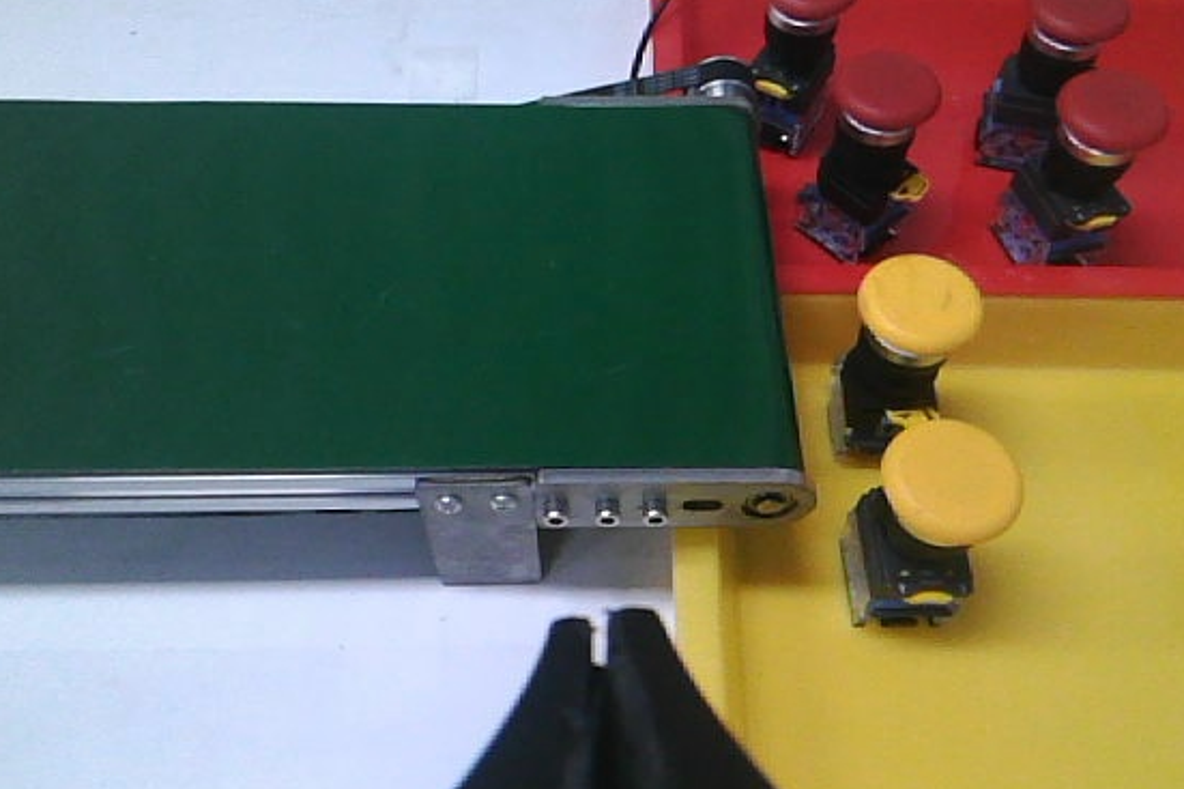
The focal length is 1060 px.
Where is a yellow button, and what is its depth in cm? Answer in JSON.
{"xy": [955, 484], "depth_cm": 28.7}
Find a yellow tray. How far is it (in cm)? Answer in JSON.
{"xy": [1060, 766], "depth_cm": 32.3}
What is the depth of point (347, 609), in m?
0.348
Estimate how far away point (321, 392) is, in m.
0.309
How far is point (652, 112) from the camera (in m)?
0.375
